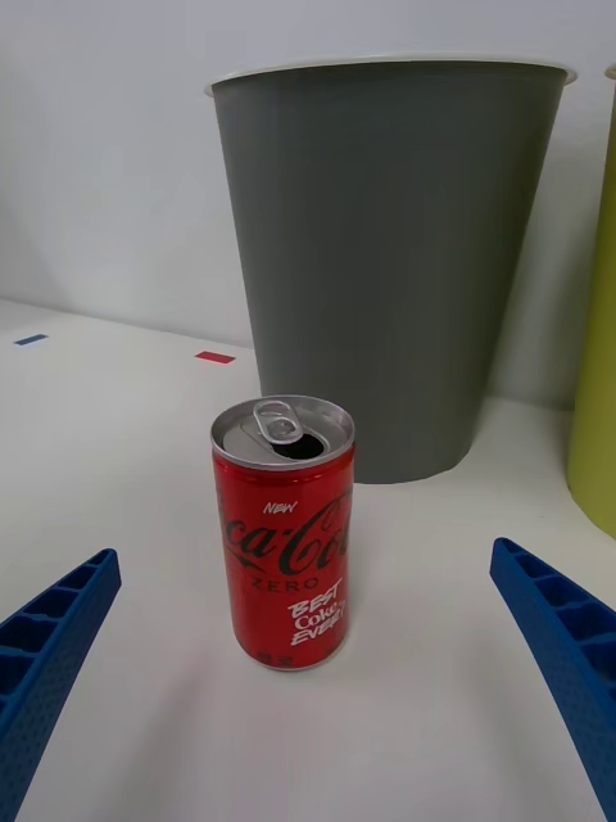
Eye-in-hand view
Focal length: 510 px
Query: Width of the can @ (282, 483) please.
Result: 0.046m
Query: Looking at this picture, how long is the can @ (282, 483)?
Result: My estimate is 0.111m.
